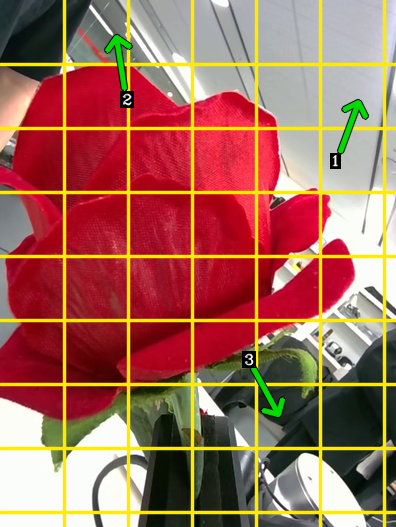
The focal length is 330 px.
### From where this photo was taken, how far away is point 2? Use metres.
5.84

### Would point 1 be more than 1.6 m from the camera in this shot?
Yes

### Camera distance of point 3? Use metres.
1.90

